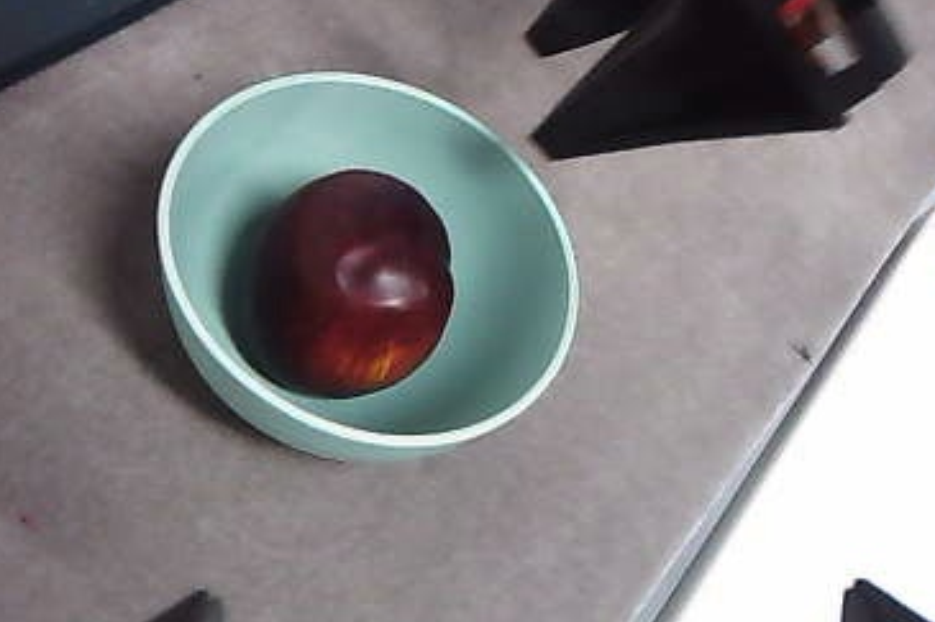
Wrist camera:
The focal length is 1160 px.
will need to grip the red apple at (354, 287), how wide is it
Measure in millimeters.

56

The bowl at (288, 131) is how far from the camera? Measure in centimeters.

35.6

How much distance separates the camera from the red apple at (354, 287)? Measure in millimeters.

316

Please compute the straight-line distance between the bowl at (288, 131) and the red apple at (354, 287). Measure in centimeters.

6.9

